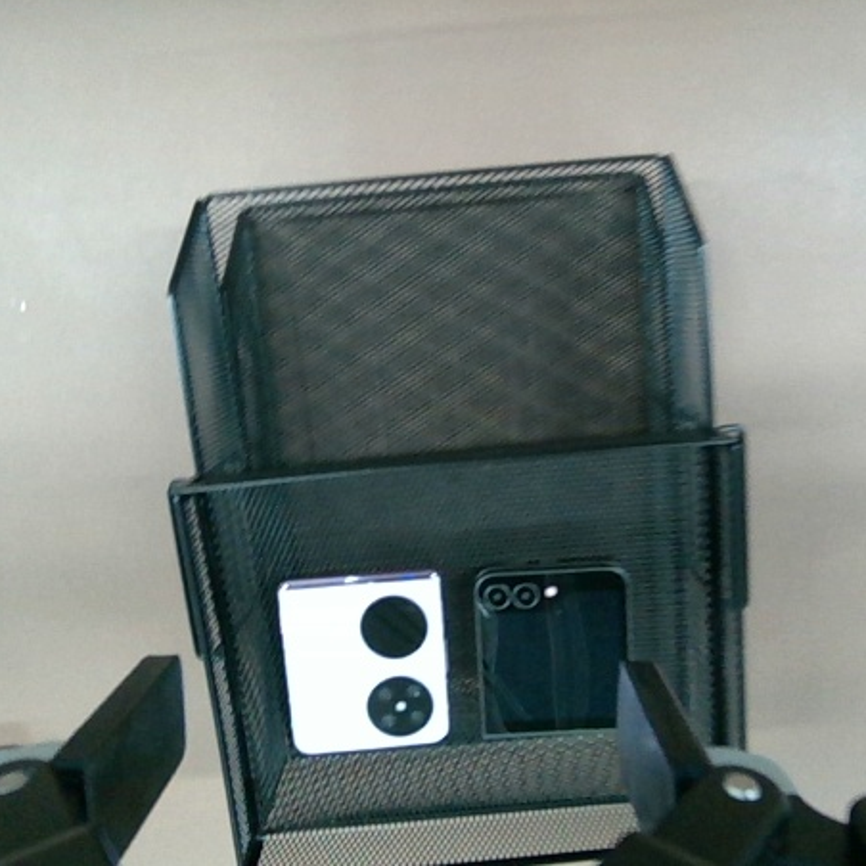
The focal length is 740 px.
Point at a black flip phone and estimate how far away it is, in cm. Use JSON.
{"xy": [552, 650], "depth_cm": 34.4}
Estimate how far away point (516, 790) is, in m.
0.388
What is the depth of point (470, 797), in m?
0.385
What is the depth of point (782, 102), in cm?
44.1
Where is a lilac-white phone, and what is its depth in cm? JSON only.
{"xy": [366, 661], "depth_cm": 34.3}
